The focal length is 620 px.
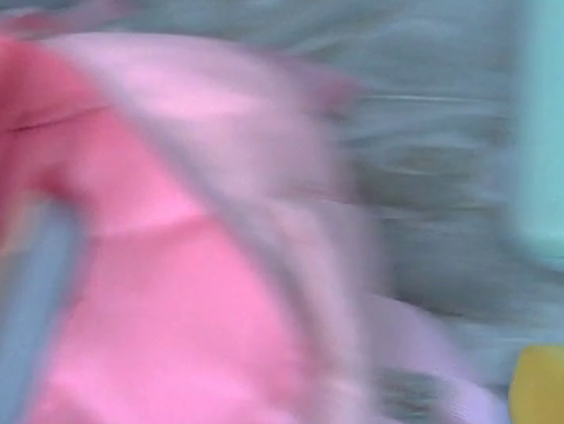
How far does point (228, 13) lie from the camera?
1.502ft

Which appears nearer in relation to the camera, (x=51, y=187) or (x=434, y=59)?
(x=51, y=187)

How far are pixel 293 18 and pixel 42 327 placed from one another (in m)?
0.26

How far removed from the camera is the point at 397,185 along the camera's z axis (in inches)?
14.34

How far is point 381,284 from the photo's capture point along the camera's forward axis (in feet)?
1.16

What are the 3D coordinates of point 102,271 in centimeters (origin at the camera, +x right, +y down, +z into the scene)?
(-8.8, 2.9, 30.0)

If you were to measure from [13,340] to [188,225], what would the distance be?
99 millimetres

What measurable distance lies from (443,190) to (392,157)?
0.04 m

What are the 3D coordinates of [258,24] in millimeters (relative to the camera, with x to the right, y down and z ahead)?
(-17, -136, 441)

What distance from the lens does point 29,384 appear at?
0.950 feet

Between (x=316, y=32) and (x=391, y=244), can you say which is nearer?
(x=391, y=244)

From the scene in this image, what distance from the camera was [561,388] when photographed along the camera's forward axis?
90 millimetres

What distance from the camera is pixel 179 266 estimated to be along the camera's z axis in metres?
0.28

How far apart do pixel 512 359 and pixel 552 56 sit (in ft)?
0.47

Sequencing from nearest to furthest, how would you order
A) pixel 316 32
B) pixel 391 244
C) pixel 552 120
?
pixel 552 120, pixel 391 244, pixel 316 32

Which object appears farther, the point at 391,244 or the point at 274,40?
the point at 274,40

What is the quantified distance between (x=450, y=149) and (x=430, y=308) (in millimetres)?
87

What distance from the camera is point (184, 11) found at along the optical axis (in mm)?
483

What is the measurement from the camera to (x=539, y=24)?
12.25 inches

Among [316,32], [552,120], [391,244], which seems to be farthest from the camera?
[316,32]

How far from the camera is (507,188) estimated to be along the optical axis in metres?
0.34

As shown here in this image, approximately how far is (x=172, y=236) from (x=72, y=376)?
0.270 ft

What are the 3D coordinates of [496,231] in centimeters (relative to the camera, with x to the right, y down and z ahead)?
(10.8, 0.9, 33.4)
